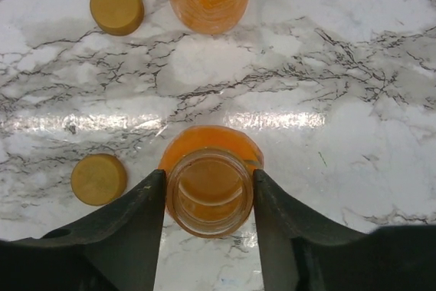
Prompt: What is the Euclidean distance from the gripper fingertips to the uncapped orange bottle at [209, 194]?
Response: 0.8 centimeters

